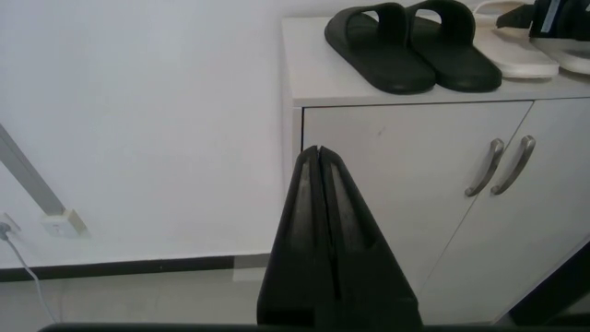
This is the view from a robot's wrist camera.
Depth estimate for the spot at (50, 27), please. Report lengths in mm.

532

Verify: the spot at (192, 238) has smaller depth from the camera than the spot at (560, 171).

nope

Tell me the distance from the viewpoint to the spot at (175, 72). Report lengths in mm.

599

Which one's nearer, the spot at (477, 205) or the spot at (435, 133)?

spot at (435, 133)

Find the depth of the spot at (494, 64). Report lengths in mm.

352

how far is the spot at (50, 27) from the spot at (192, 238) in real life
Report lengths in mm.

623

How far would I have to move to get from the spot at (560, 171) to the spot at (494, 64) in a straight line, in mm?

205

